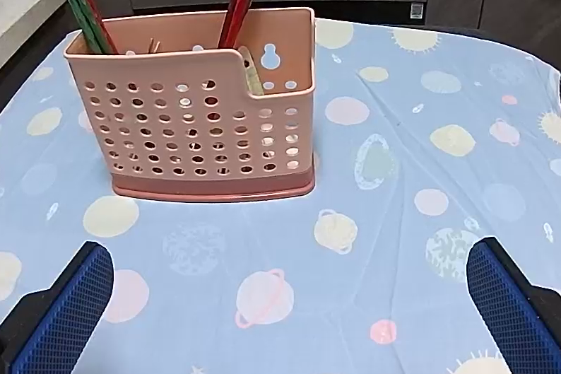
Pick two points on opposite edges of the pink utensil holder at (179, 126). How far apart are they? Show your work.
Real span ~ 15.8 cm
Opposite edges: (188, 13), (197, 201)
Apparent span = sqrt((197 - 188)**2 + (201 - 13)**2) = 188 px
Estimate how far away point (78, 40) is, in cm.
31.3
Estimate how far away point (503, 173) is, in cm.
38.1
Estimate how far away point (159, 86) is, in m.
0.30
